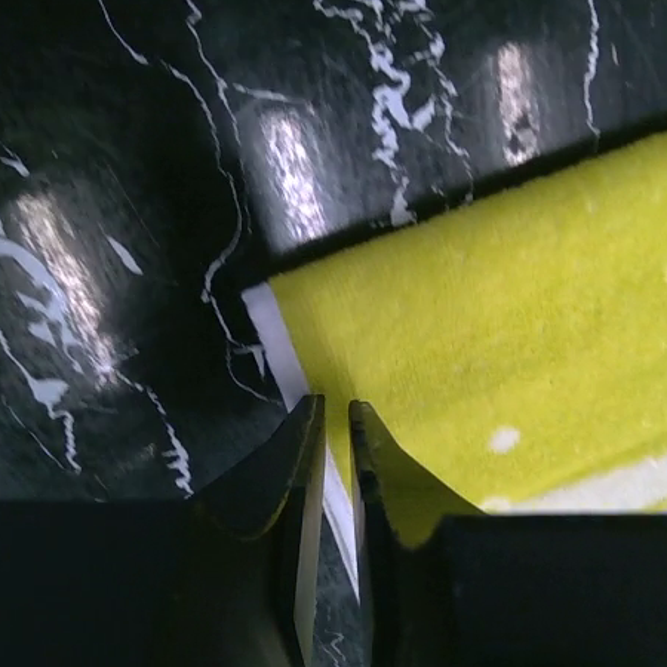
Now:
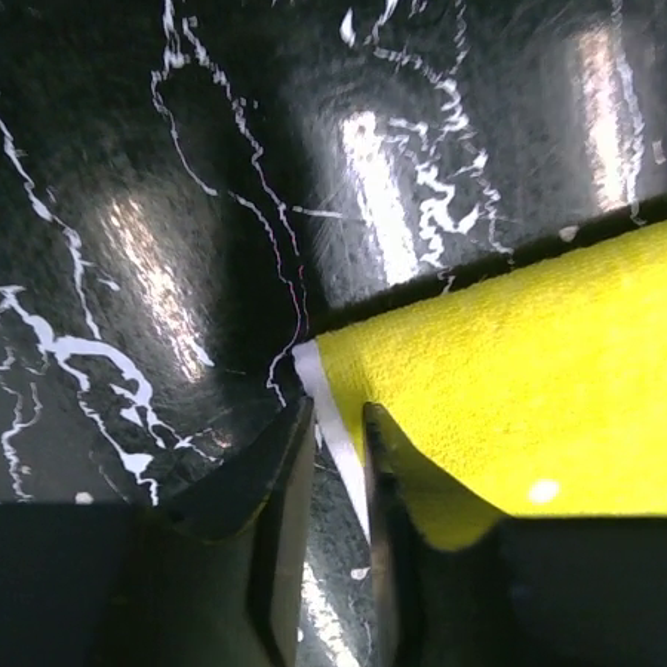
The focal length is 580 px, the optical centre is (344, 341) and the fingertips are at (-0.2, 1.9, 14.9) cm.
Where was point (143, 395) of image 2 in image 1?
[56, 307]
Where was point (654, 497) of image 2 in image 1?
[607, 442]
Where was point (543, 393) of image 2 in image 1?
[503, 329]
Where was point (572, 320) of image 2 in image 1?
[537, 249]
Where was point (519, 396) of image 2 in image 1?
[481, 333]
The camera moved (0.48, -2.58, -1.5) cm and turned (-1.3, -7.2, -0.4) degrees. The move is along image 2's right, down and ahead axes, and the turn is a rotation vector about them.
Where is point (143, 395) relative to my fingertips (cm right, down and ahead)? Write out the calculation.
Match in image 1: (56, 307)
Lens distortion: small
Corrected for the turn = (56, 307) rotated by (1.3, 7.2, 0.4) degrees = (142, 294)
Disparity in y = 294 - 395 = -101 px
Pixels from centre = 294 - 341 = -47 px
Depth = (focal length × move down - pixels from centre × move ahead) / disparity = (580 × (-2.58) - (-47) × (-1.5)) / (-101) = (-1496.4 - 70.5) / (-101) = -1566.9 / (-101) = 15.5 cm
Right of the camera = (x - centre x) × depth / focal length = (143 - 344) × 15.5 / 580 = -5.4 cm
Down from the camera = (y - centre y) × depth / focal length = (395 - 341) × 15.5 / 580 = 1.4 cm
From the fingertips = (right, down, depth) - fingertips = (-5.4, 1.4, 15.5) - (-0.2, 1.9, 14.9) = (-5.2, -0.5, 0.6) cm
Would the fingertips close on that exact spot? no
